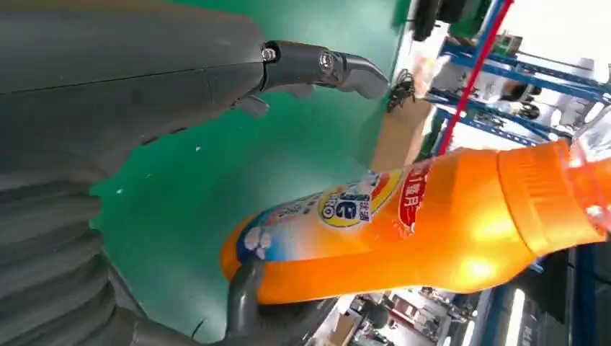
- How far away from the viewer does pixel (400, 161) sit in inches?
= 38
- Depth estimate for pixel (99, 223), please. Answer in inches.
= 11
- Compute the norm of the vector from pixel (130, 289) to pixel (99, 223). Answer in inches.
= 4
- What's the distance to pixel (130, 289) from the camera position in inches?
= 14
